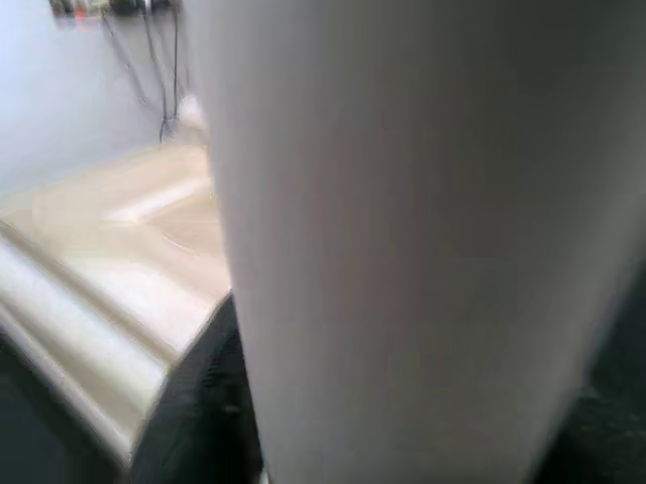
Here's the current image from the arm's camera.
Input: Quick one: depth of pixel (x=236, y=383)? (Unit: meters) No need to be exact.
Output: 0.06
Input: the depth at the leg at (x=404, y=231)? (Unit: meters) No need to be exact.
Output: 0.05
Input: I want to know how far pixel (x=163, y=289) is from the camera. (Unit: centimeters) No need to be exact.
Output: 30
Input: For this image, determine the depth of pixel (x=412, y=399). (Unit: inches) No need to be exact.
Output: 2
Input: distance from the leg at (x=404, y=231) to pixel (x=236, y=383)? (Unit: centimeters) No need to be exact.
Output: 4
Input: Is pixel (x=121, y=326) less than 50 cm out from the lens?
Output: yes
